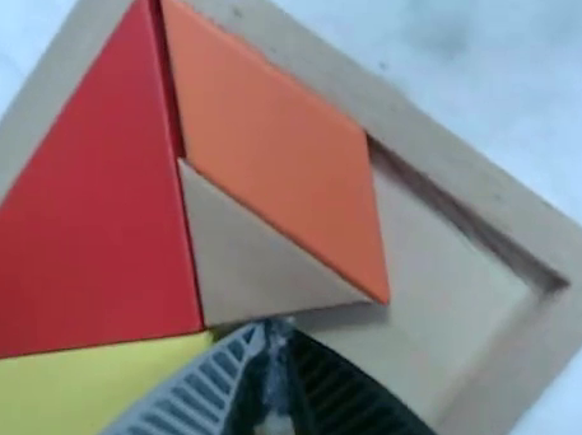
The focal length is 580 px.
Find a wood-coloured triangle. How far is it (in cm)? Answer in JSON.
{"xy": [252, 271], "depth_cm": 10.7}
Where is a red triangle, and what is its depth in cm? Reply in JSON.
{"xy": [80, 261], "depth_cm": 11.0}
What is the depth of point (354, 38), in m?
0.109
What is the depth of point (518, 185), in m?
0.105
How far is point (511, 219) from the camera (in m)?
0.106
